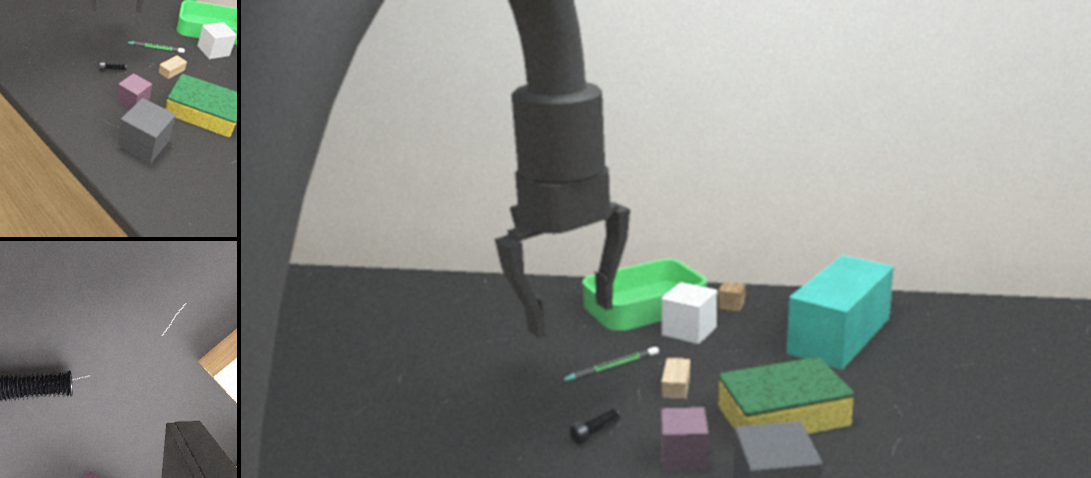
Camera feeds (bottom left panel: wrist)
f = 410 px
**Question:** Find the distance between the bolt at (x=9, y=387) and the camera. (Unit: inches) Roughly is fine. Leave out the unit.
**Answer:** 7

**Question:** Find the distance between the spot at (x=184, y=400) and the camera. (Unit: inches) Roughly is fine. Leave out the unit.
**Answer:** 8

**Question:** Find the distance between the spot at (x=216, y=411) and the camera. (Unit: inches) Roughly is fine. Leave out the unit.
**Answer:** 8

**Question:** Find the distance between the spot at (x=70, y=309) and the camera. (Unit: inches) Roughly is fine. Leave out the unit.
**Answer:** 7

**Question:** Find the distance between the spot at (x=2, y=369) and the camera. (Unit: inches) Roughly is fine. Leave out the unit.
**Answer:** 7

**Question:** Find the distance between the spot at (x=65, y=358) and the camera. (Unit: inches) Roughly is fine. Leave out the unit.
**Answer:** 7

